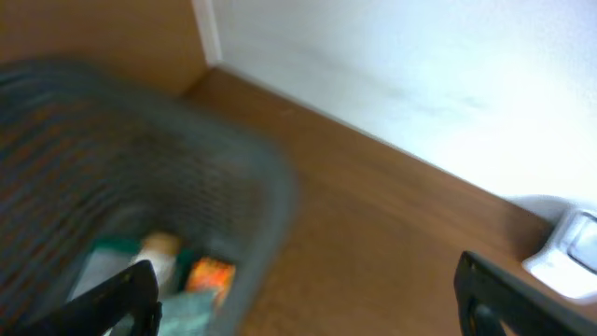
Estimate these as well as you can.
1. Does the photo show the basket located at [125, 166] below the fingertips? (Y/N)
N
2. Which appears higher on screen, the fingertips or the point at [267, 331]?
the fingertips
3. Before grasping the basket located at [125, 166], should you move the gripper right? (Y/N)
N
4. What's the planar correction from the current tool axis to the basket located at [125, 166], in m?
0.23 left, 0.10 down
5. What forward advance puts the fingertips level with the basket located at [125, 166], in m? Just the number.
0.28
